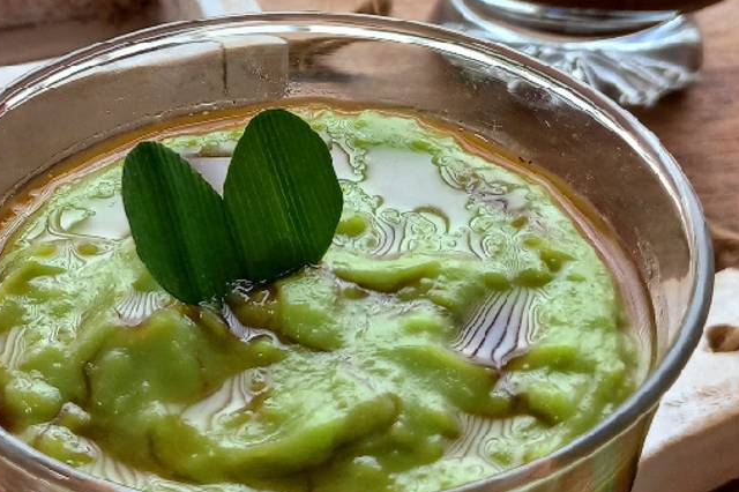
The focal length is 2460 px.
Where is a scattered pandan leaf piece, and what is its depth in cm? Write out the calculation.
Position in the image: (239, 218)
Edge pixels: (133, 238), (337, 178)
Apparent span = √((337 − 133)² + (238 − 178)²) = 213 px
Actual span ≈ 2.7 cm
Depth = focal length × actual span / apparent span = 2460 × 2.7 / 213 = 31.2 cm
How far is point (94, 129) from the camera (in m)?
0.343
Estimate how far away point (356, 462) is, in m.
0.284
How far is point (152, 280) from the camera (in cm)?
31.0
